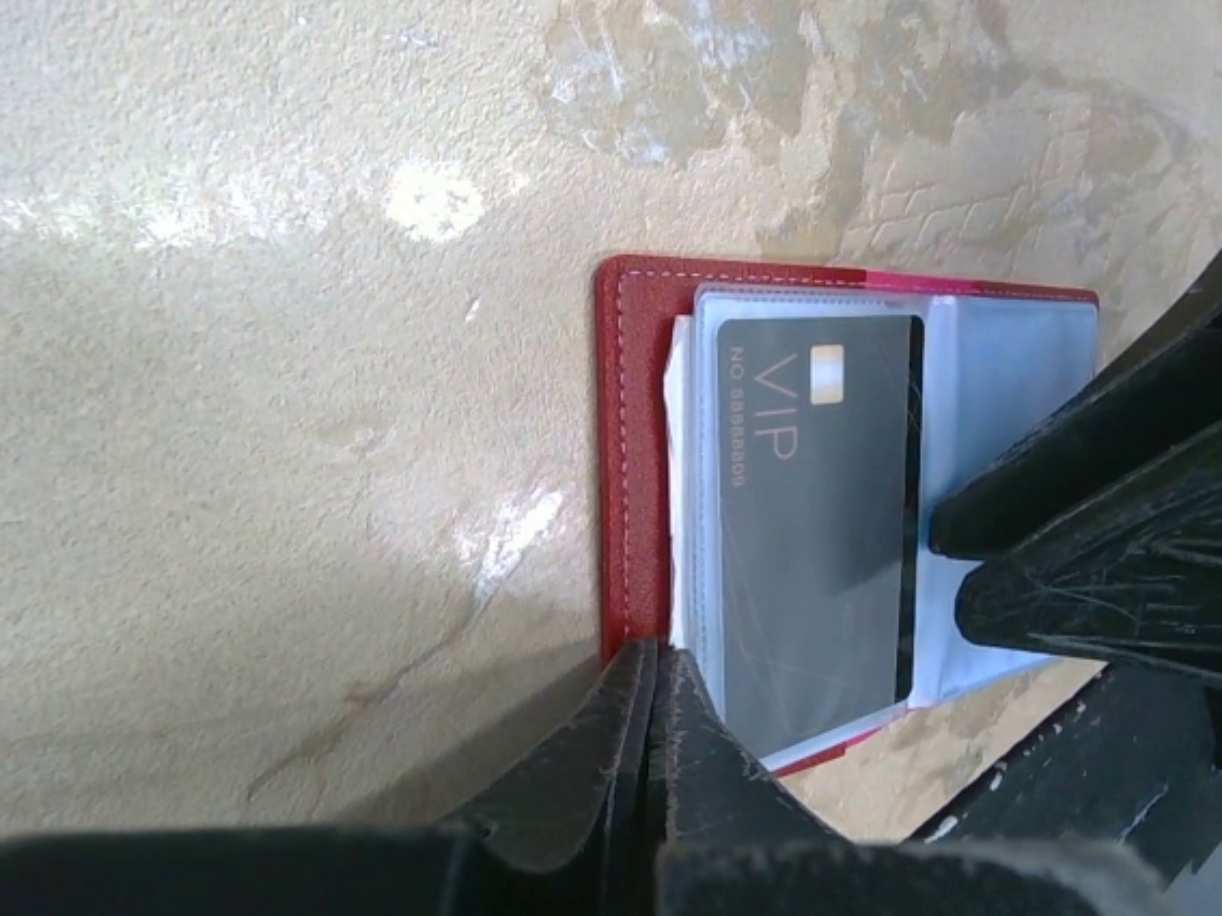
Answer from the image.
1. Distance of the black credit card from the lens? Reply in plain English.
The black credit card has a depth from the camera of 15.9 cm.
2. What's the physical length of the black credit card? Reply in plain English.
The span of the black credit card along its longest direction is 8.5 cm.
